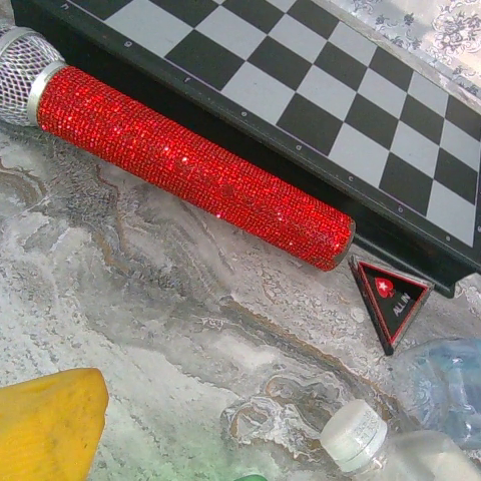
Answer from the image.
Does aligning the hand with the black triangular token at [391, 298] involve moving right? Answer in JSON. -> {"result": true}
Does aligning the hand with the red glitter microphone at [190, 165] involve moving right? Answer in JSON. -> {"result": false}
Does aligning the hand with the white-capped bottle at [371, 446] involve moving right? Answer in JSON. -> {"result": true}
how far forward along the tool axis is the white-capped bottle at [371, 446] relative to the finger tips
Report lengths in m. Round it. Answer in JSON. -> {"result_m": 0.05}
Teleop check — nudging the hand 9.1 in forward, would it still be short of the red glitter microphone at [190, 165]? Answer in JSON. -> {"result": false}
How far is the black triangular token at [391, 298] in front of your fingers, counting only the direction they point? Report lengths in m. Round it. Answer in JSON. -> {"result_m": 0.16}
